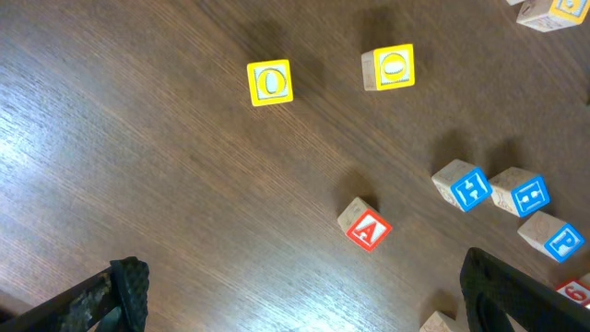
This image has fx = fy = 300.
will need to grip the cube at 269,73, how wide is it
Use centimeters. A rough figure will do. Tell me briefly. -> Somewhere near 3 cm.
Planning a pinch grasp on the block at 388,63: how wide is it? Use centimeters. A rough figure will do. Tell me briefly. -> The block at 388,63: about 4 cm.
